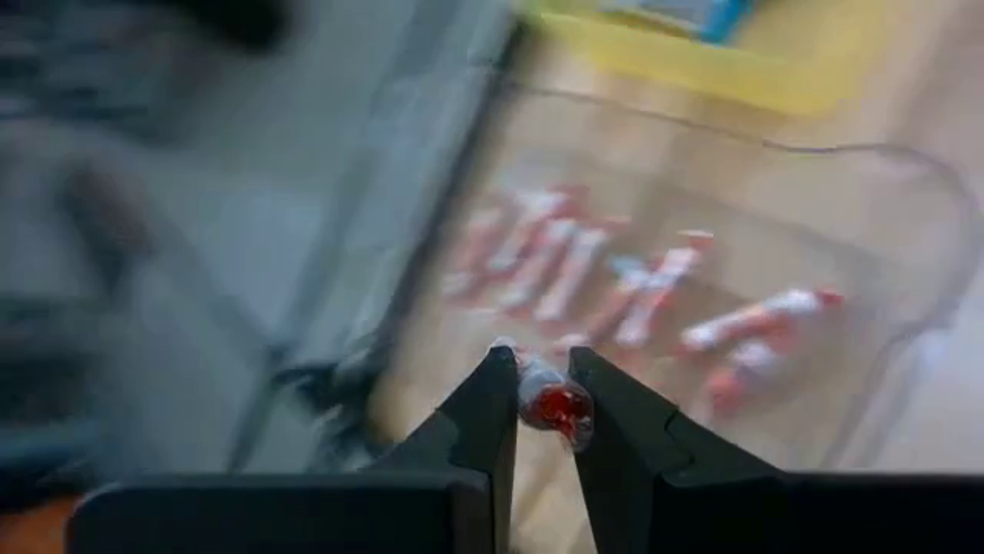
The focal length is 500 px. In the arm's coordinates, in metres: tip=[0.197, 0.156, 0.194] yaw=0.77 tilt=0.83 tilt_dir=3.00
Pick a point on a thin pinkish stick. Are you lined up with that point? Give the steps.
Thin pinkish stick: pixel (555, 403)
Where the gripper would land, going straight down: (719, 399)
Gap right in the image ≈ 0.011 m (measured in the arm's xy plane; from this camera angle, the point appears left of the landing spot)
Gap up in the image ≈ -0.008 m
Image right, in the arm's axes = (cos(yaw), sin(yaw)) = (cos(0.77), sin(0.77)) = (0.718, 0.696)
Image up, in the arm's axes = (-sin(yaw), cos(yaw)) = (-0.696, 0.718)
Move = gap right × image right + gap up × image up = 0.011 × (0.718, 0.696) + (-0.008) × (-0.696, 0.718) = (0.013, 0.002) m
New position = tip + move = (0.197, 0.156) + (0.013, 0.002) = (0.210, 0.158) m
Length of the move = √(0.013² + 0.002²) = 0.013 m
Lined up (within 0.02 m)? 0.013 < 0.02, so yes
